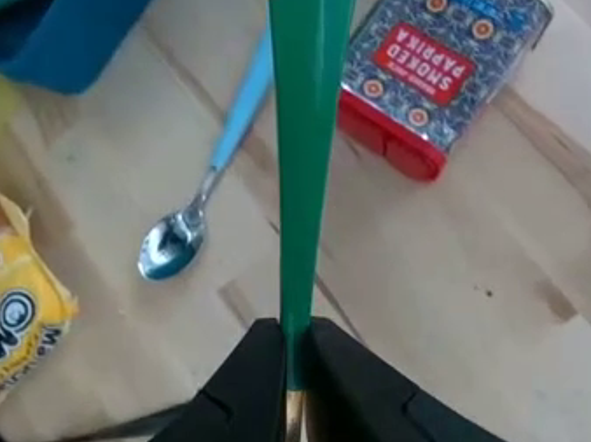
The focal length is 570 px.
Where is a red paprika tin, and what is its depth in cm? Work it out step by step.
Pixel: (448, 32)
Edge pixels: (371, 12), (490, 98)
Size in the image = √((490 - 371)² + (98 - 12)²) = 147 px
Real size ≈ 6.2 cm
Depth = focal length × real size / size in the image = 570 × 6.2 / 147 = 24.0 cm
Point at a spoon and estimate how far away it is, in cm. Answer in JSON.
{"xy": [175, 238], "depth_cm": 29.0}
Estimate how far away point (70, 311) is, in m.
0.280
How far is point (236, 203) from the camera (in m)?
0.298
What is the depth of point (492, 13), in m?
0.231
